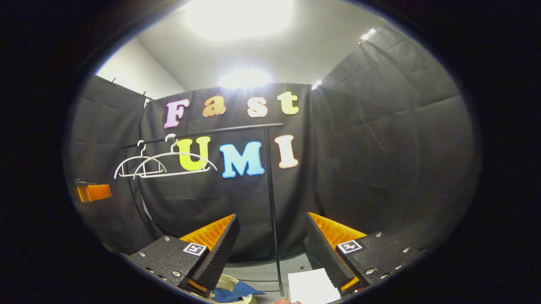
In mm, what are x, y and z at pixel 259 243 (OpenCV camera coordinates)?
(-102, 854, 914)

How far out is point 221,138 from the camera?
41.88 inches

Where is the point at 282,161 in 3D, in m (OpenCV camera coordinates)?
(0.087, 0.061, 1.081)

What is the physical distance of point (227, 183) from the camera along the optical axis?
98.1cm

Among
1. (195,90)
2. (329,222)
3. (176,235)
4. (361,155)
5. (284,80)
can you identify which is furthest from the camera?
(284,80)

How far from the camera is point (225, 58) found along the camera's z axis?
184.0 centimetres

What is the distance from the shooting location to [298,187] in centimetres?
105.3

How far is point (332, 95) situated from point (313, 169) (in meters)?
0.680

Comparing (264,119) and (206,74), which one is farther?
(206,74)

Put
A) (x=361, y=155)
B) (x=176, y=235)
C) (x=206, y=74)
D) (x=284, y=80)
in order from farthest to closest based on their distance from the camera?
(x=284, y=80), (x=206, y=74), (x=176, y=235), (x=361, y=155)

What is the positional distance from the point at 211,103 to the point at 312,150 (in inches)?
40.78

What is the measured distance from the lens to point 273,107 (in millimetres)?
1165

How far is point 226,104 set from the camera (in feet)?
3.627

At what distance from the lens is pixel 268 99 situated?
3.833 feet

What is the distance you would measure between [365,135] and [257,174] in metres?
0.812

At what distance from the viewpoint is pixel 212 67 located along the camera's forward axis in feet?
6.626

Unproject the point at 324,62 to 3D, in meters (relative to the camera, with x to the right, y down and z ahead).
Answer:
(1.097, -2.171, 1.999)

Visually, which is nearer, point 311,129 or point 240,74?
point 311,129

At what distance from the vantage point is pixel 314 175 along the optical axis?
1046 millimetres

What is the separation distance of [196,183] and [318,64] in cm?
308.1

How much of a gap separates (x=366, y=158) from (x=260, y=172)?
0.762 m

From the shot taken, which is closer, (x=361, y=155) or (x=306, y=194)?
(x=361, y=155)

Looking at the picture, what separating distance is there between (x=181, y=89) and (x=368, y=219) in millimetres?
3934
